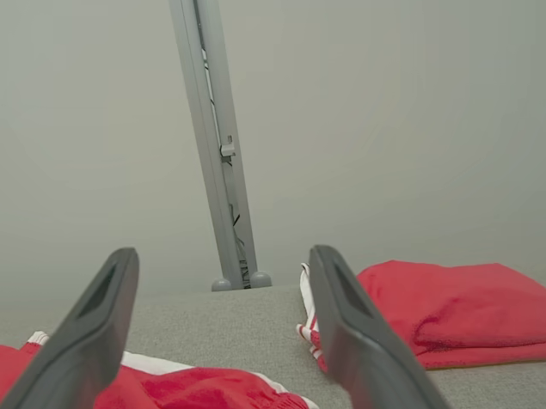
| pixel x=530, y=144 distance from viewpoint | 72.7 cm |
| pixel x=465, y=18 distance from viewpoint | 67.1 cm |
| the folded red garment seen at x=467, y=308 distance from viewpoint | 34.7 cm |
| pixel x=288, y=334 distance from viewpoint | 38.1 cm |
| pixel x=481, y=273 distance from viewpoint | 42.1 cm |
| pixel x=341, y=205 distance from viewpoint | 75.5 cm |
